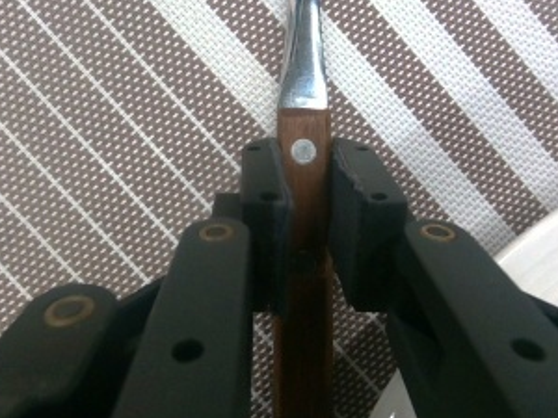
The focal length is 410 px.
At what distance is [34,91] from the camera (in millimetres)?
105

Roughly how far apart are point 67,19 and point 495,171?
0.407ft

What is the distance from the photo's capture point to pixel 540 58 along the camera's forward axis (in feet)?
0.377

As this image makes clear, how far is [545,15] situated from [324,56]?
0.065 meters

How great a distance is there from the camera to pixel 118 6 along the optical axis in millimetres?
106

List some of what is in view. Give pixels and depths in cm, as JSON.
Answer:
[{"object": "fork", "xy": [305, 175], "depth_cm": 9.9}]

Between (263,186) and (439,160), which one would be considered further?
(439,160)

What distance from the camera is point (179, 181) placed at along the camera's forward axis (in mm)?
109

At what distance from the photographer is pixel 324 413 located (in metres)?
0.098

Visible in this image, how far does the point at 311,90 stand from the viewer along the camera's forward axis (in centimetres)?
9.8

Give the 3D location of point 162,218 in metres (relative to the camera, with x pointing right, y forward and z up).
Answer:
(-0.031, 0.109, -0.003)

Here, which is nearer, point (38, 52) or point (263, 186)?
point (263, 186)

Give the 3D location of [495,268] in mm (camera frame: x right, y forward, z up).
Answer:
(37, 69, -10)

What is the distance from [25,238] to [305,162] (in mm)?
77

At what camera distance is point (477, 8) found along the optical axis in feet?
0.371

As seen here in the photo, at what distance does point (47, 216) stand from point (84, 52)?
4.4cm

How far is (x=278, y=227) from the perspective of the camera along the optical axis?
81 mm
